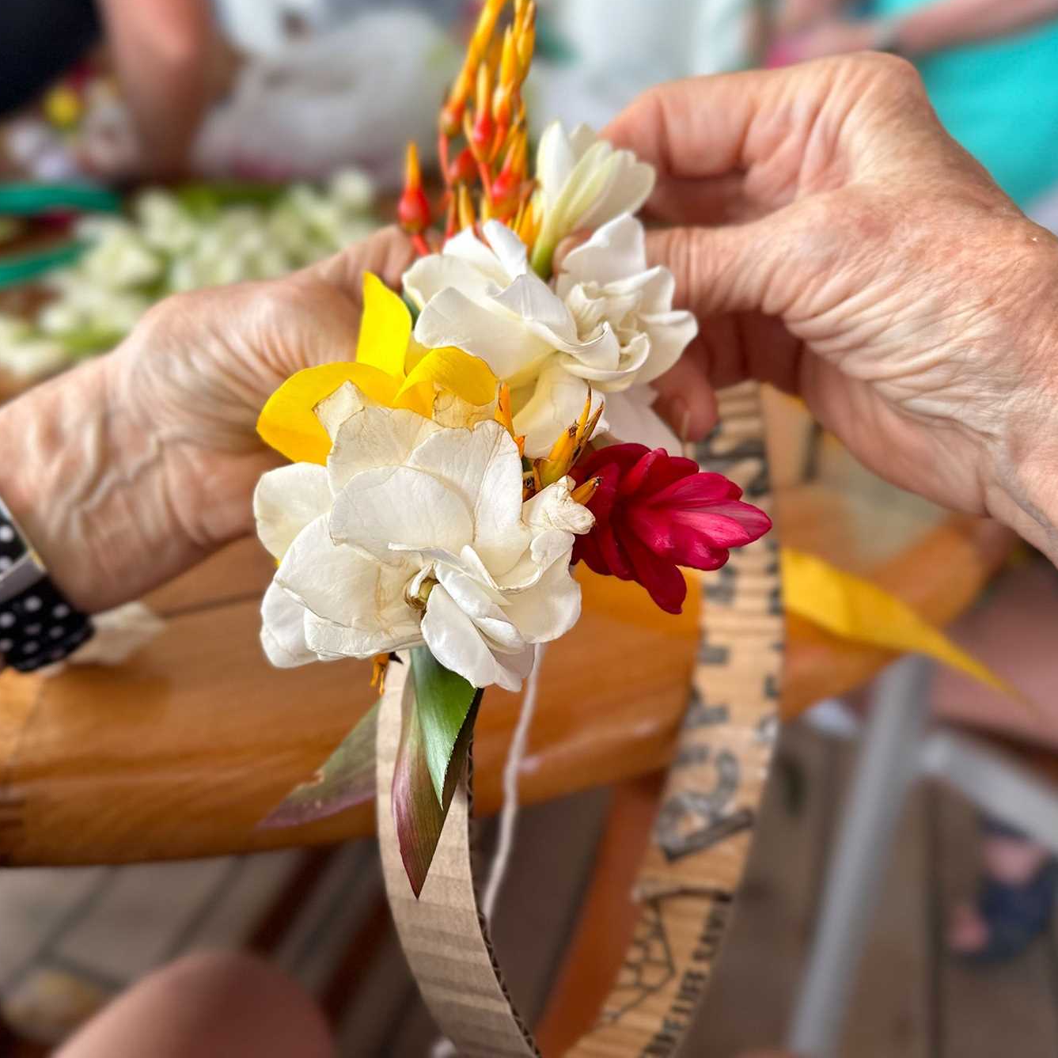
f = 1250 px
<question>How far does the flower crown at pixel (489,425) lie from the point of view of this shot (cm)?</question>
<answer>Looks like 27.1 cm.</answer>
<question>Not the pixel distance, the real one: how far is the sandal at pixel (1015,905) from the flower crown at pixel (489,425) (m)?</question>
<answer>About 0.721 m.</answer>
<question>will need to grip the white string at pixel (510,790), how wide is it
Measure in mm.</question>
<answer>Roughly 3 mm.</answer>
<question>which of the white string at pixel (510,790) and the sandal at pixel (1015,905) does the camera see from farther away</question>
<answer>The sandal lies farther out.</answer>
